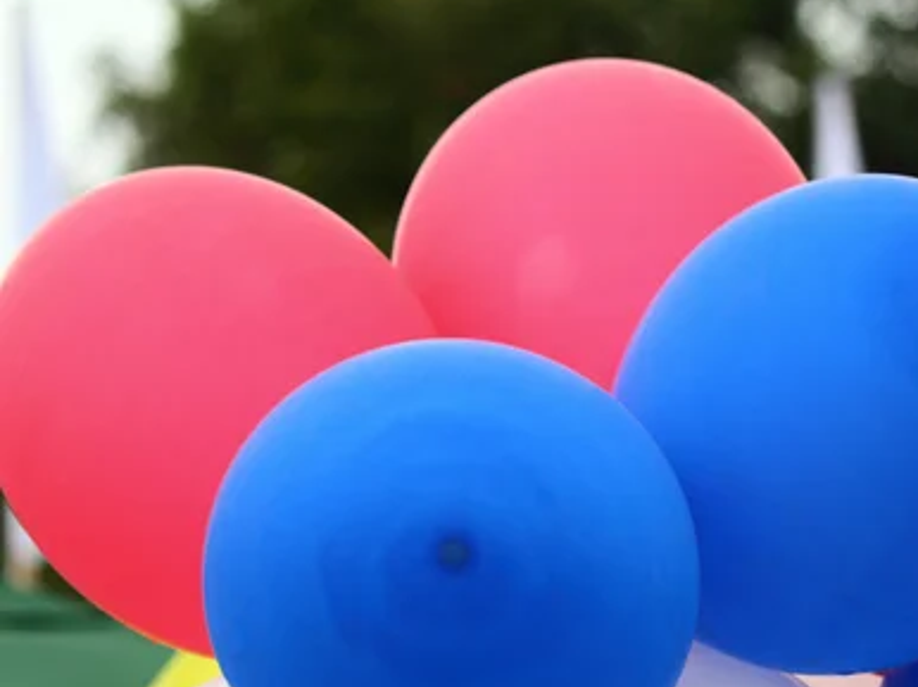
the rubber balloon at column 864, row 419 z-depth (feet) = 4.1
